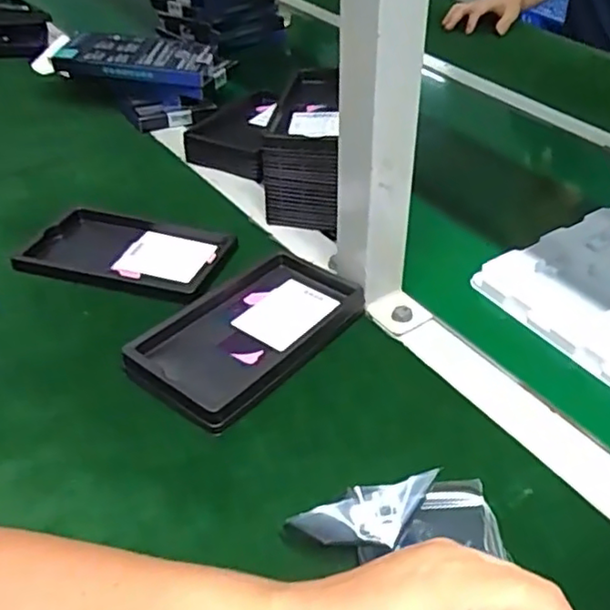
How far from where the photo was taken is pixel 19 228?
607 mm

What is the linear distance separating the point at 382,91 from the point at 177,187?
0.320m

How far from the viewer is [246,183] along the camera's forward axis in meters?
0.690

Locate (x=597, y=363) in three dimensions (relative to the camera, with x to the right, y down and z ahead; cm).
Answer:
(22.4, 4.5, 45.9)

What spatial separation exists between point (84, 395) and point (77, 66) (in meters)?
0.481

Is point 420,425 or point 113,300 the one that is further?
point 113,300

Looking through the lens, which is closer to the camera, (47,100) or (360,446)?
(360,446)

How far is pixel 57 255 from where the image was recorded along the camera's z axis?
575 millimetres

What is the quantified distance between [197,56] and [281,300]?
16.10 inches

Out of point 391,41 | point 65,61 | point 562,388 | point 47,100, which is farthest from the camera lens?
point 47,100

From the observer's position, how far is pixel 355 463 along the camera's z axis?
397 millimetres

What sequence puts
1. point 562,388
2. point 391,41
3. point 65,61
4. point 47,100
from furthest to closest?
1. point 47,100
2. point 65,61
3. point 562,388
4. point 391,41

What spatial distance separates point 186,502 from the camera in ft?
1.265

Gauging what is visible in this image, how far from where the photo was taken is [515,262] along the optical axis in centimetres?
55.2

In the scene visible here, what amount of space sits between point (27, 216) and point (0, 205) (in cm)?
4.3

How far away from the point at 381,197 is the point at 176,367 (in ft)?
0.612

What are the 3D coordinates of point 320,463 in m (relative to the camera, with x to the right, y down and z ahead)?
(0.011, 0.099, 0.400)

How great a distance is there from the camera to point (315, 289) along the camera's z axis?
20.44 inches

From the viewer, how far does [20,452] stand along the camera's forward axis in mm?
419

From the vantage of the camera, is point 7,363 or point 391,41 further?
point 7,363

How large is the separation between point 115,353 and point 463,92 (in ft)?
2.111

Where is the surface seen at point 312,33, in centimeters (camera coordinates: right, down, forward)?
(1.8, -47.0, 109.7)

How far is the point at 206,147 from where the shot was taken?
2.270 feet
